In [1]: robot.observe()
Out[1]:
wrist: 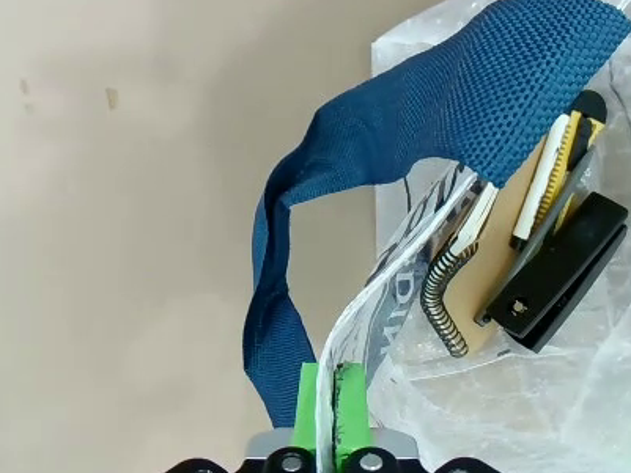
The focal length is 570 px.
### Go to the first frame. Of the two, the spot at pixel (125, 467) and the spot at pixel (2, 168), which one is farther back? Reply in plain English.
When the spot at pixel (125, 467) and the spot at pixel (2, 168) are compared by camera distance, the farther is the spot at pixel (125, 467).

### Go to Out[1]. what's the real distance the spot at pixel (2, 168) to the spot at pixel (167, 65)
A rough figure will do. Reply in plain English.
Going straight from the spot at pixel (2, 168) to the spot at pixel (167, 65) covers 12 cm.

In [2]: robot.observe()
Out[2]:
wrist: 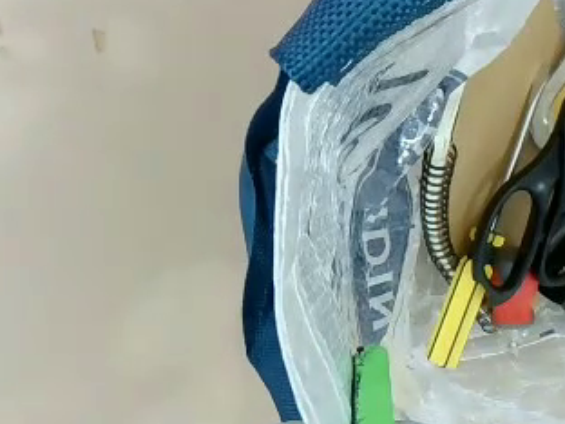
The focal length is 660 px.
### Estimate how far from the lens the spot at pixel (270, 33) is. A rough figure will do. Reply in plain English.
From where the picture was taken, the spot at pixel (270, 33) is about 38 cm away.

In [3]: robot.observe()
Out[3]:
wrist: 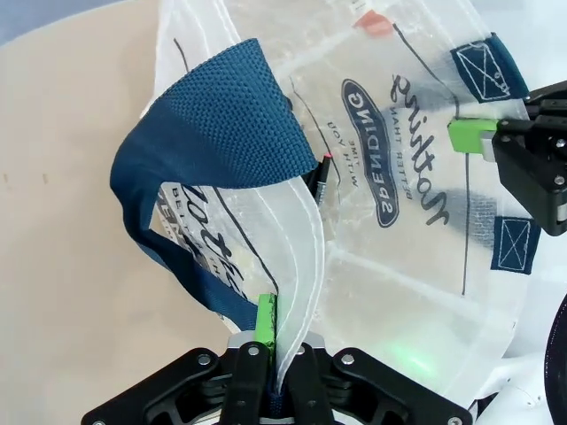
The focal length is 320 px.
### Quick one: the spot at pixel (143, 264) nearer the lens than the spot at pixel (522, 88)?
no

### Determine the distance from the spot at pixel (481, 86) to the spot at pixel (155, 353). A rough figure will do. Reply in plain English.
Between the spot at pixel (481, 86) and the spot at pixel (155, 353), the distance is 46 cm.

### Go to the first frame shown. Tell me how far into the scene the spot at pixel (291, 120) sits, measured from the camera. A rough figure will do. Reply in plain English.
Seen from the camera, the spot at pixel (291, 120) lies at a depth of 36 cm.

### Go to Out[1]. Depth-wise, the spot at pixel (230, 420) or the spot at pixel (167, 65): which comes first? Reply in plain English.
Comparing the spot at pixel (230, 420) with the spot at pixel (167, 65), the nearer to the camera is the spot at pixel (167, 65).

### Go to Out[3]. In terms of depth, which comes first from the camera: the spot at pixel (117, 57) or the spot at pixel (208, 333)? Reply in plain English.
Between the spot at pixel (117, 57) and the spot at pixel (208, 333), the one that comes first in depth is the spot at pixel (117, 57).

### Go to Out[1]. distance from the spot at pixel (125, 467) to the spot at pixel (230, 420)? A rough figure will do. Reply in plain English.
distance from the spot at pixel (125, 467) to the spot at pixel (230, 420) is roughly 9 cm

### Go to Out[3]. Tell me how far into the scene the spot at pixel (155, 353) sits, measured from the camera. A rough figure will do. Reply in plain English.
The range from the camera to the spot at pixel (155, 353) is 39 cm.

